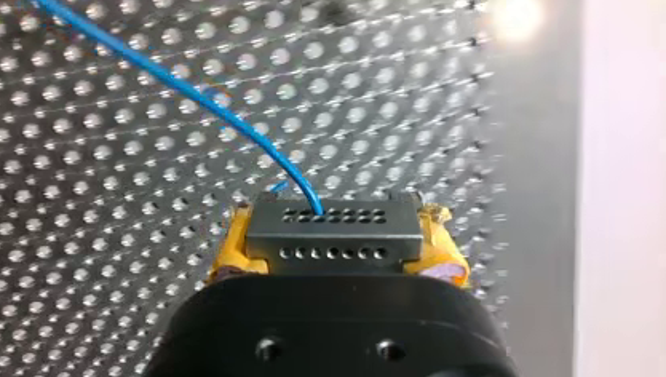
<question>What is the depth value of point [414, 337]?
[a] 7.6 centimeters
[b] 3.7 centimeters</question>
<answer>[a]</answer>
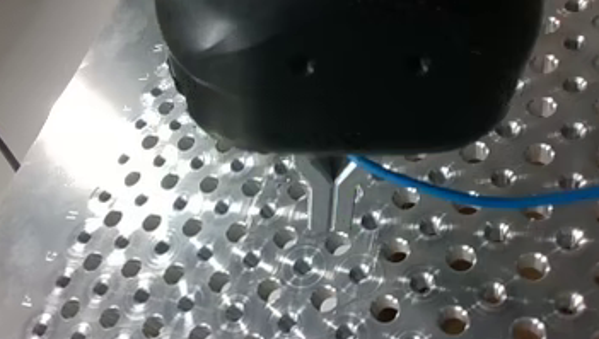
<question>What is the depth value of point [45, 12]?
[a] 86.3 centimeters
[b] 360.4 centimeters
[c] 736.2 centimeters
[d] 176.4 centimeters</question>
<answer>[d]</answer>
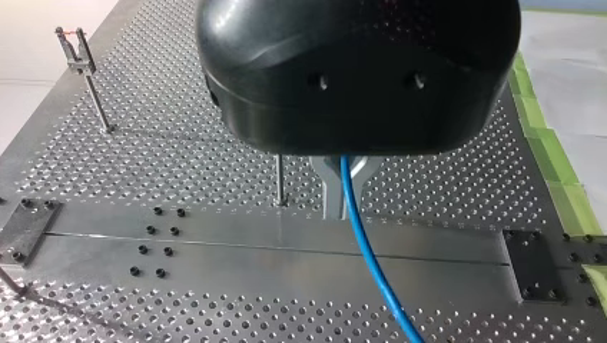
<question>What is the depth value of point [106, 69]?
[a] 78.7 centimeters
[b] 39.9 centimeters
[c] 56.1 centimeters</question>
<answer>[a]</answer>
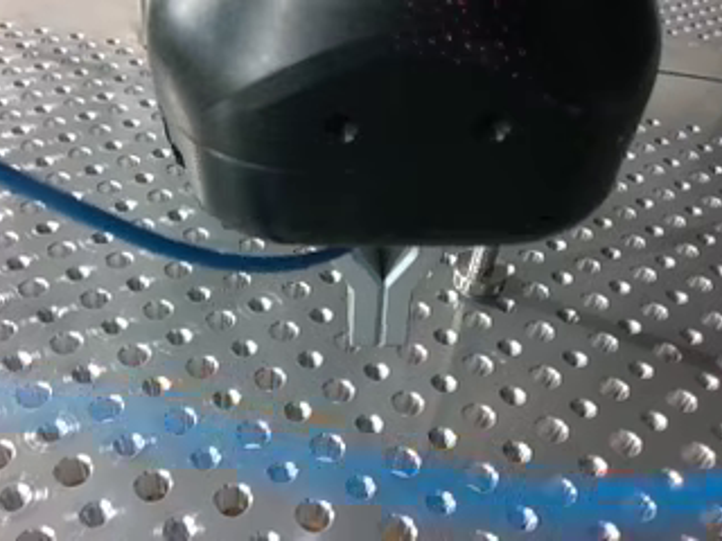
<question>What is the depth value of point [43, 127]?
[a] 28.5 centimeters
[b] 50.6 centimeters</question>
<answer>[a]</answer>
